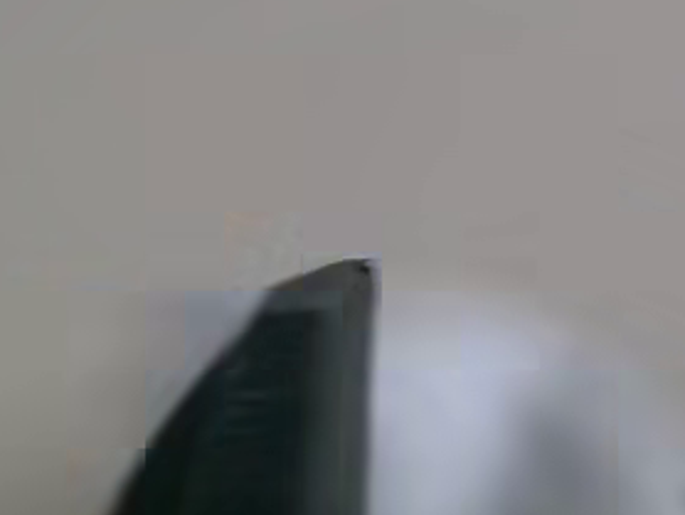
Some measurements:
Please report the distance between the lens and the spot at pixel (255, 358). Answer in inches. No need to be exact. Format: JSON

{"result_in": 3}

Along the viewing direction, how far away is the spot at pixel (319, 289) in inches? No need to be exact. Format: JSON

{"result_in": 4}

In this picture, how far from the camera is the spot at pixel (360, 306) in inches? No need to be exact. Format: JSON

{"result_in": 4}

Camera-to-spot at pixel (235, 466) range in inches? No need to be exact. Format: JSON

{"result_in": 3}

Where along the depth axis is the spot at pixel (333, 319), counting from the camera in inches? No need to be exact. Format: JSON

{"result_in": 3}

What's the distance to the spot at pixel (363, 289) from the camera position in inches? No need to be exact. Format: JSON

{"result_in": 4}

